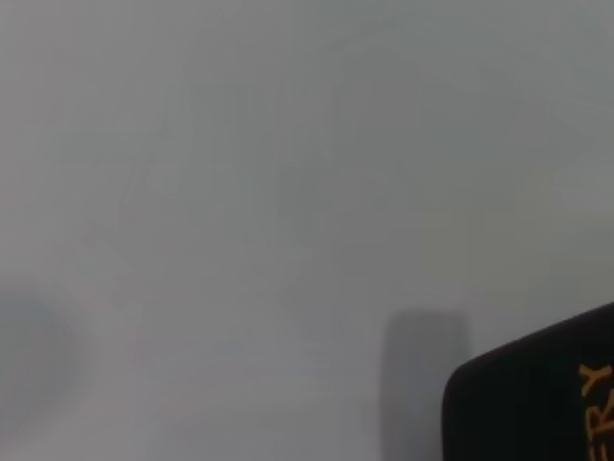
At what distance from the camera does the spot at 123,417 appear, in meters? The spot at 123,417 sits about 0.247 m away.
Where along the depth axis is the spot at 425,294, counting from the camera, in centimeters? 26.5 cm or so.
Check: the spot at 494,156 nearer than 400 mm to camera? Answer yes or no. Yes
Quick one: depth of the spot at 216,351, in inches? About 10.0 in from the camera.
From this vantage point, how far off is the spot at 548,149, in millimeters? That's 281 mm.
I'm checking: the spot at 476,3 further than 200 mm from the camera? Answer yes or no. Yes
